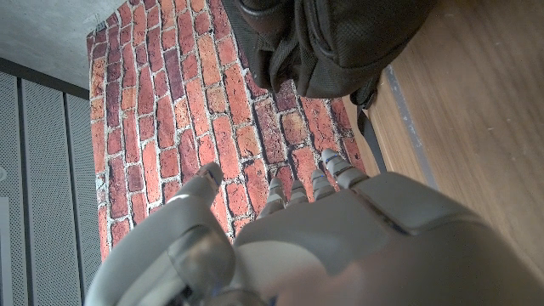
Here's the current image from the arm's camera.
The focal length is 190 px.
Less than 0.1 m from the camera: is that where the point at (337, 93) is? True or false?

false

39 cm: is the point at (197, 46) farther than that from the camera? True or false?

true

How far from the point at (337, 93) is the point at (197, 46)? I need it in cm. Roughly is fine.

67 cm

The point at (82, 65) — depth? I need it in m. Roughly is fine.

1.19 m

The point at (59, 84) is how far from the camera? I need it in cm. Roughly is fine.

124 cm

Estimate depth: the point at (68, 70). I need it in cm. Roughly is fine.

120 cm

